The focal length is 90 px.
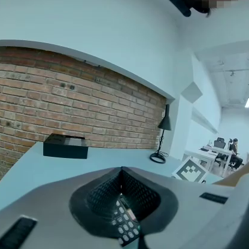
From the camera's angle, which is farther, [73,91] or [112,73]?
[112,73]

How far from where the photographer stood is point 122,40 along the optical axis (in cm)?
56.8

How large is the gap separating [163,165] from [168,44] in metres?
1.37

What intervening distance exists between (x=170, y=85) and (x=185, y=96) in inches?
10.07

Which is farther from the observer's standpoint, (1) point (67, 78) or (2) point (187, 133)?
(2) point (187, 133)

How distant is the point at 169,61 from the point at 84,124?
1.15 metres

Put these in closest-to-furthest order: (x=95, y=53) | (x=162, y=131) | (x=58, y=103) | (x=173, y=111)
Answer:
1. (x=95, y=53)
2. (x=58, y=103)
3. (x=173, y=111)
4. (x=162, y=131)

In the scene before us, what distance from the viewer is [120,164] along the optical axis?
21.14 inches

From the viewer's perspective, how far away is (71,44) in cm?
40.1

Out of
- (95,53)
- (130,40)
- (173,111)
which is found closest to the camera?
(95,53)

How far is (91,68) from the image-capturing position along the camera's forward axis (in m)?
0.61

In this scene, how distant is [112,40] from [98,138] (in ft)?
2.58

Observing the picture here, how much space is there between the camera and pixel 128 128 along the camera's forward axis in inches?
34.03

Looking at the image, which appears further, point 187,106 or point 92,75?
point 187,106

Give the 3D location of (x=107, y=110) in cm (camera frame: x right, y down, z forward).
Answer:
(-14.1, -11.2, 73.4)

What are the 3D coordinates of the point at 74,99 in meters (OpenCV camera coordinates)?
(-0.365, -0.182, 0.593)

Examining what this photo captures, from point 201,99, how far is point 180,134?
4.121 ft

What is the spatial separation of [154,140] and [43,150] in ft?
3.52

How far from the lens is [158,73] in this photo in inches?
31.56

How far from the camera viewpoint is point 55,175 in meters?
0.28

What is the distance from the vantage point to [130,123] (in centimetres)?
86.6

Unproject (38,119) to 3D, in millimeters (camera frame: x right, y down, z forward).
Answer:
(-596, -33, 479)

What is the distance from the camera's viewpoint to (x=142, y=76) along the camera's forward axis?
0.71 meters
